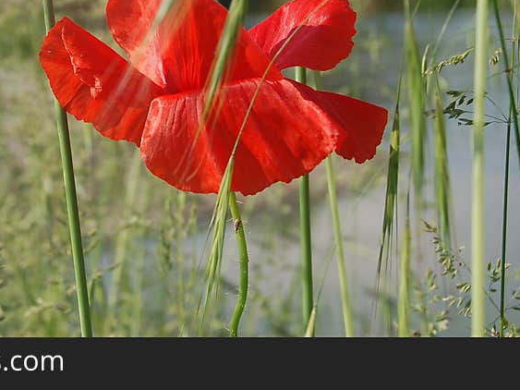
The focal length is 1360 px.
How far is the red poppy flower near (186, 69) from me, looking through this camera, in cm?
33.6 cm
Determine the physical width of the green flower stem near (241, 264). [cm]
0.2 cm
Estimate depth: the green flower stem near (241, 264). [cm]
32.2 cm
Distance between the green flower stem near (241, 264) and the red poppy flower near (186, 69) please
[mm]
50 mm
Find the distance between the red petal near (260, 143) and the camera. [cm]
31.9 cm
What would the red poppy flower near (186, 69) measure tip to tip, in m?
0.085 m
